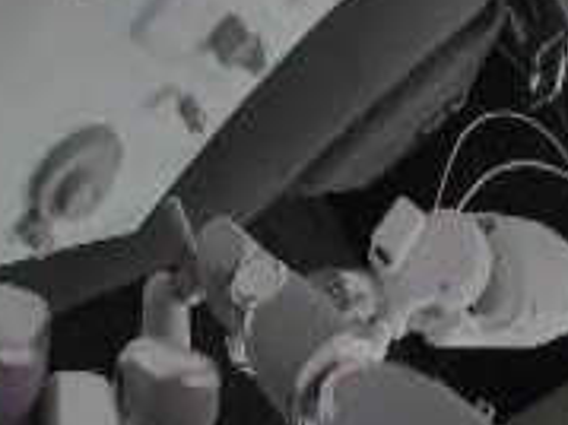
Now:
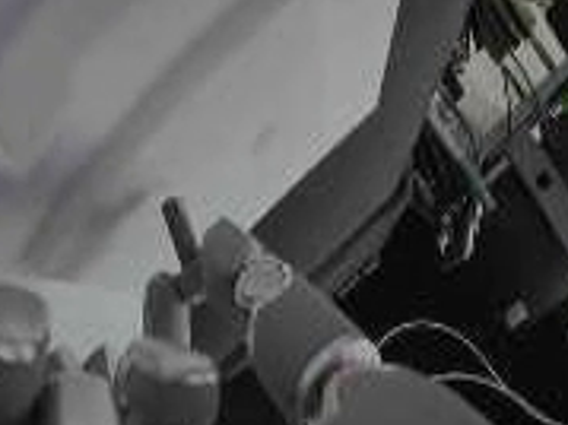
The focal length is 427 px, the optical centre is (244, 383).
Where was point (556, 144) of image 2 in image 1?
out of view
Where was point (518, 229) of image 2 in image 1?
out of view
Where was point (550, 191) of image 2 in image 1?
out of view
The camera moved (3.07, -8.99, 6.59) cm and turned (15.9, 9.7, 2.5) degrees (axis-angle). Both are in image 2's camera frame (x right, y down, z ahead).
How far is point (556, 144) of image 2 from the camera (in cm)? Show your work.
In image 1: out of view, so can't triangulate
Depth ≈ 87.7 cm
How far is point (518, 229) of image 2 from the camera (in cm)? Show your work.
In image 1: out of view, so can't triangulate
Depth ≈ 99.3 cm
